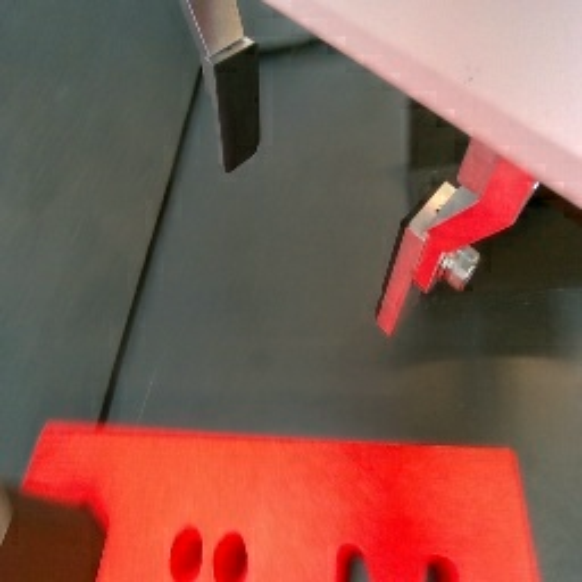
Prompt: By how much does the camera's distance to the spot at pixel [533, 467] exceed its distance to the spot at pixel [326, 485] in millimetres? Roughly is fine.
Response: 28 millimetres behind.

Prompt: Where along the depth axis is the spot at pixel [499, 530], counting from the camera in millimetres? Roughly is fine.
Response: Close to 129 millimetres.

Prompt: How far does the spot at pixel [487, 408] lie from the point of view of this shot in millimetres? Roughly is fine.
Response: Somewhere near 193 millimetres.

